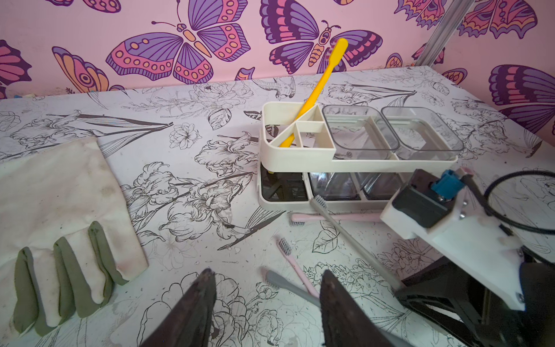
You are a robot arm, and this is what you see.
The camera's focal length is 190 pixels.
TCP correction for the yellow toothbrush (centimetres):
right 7.4 / up 9.8
end effector to the yellow toothbrush axial (centimetres):
17.4
